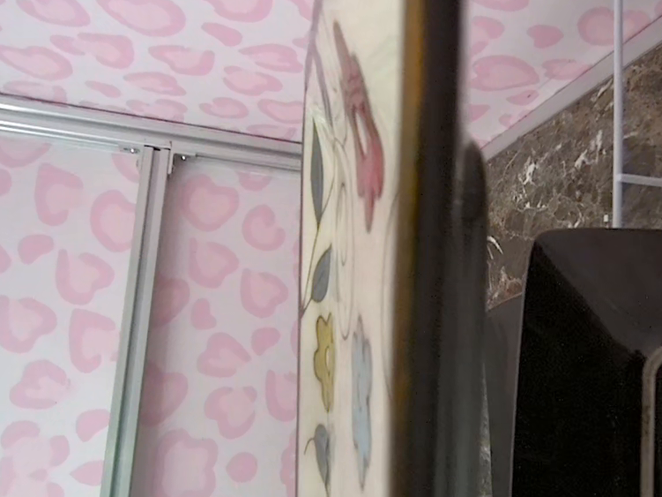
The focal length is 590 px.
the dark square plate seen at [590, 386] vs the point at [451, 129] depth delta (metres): 0.111
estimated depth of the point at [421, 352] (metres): 0.074
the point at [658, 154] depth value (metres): 0.427
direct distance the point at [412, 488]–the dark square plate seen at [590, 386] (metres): 0.131
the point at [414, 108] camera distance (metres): 0.072
